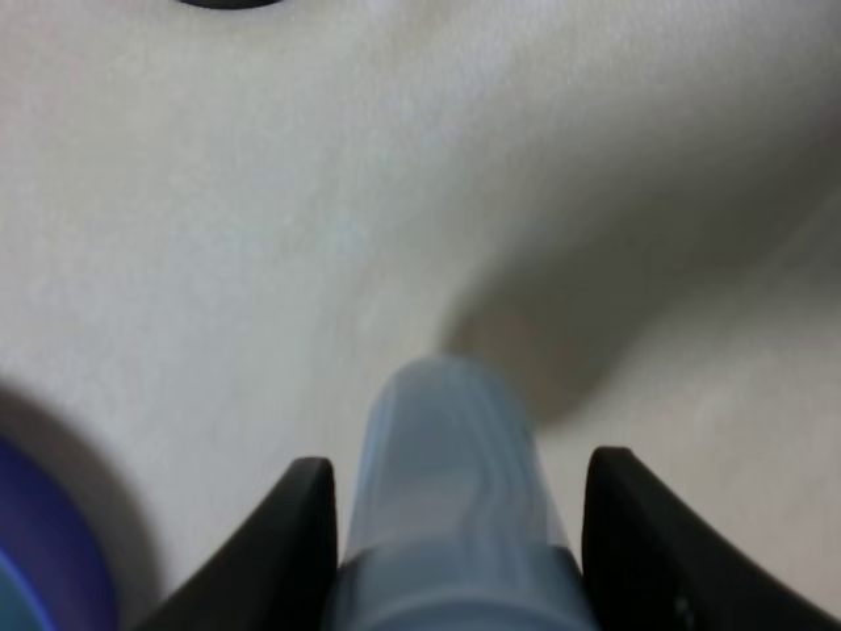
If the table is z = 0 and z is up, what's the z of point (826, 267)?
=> 0.0 inches
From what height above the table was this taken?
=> 8.2 inches
